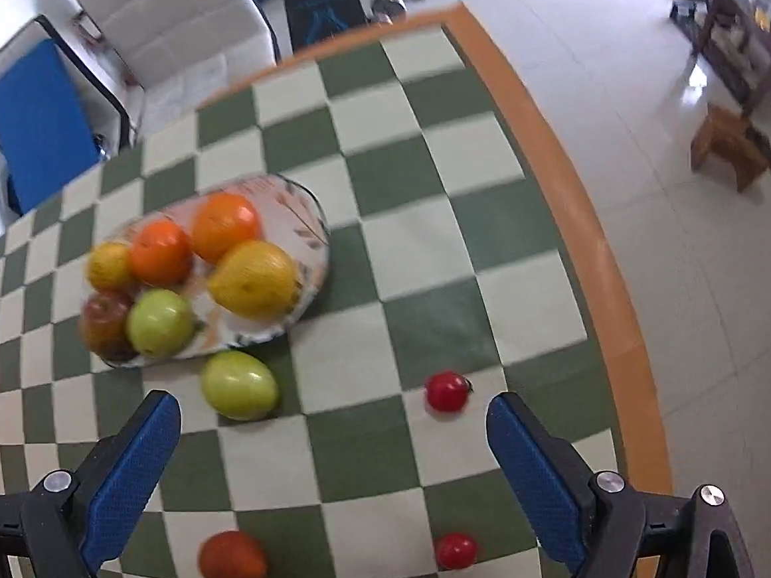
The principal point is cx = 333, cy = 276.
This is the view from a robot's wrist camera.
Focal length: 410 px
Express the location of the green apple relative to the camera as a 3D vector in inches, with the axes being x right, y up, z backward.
(-2.6, -3.0, -11.4)
